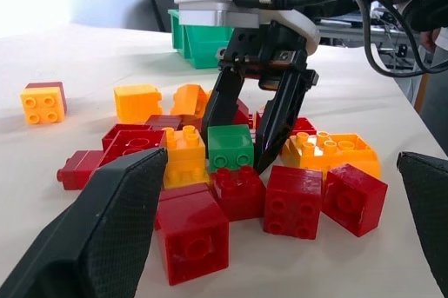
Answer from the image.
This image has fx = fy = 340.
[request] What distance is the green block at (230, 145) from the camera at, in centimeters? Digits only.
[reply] 21.5
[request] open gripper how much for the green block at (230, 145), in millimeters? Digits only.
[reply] 28
